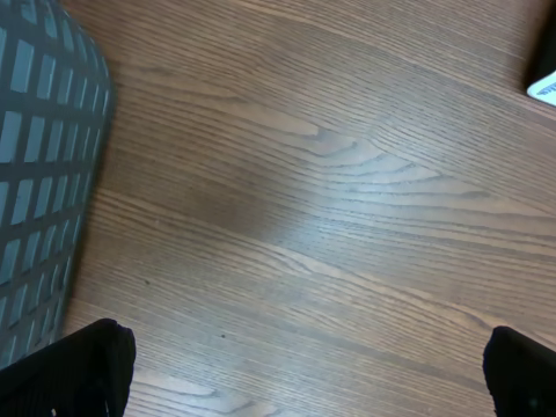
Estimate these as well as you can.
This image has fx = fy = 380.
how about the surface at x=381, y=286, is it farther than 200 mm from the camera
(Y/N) Y
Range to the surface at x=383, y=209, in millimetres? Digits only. 368
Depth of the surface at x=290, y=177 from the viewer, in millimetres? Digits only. 363
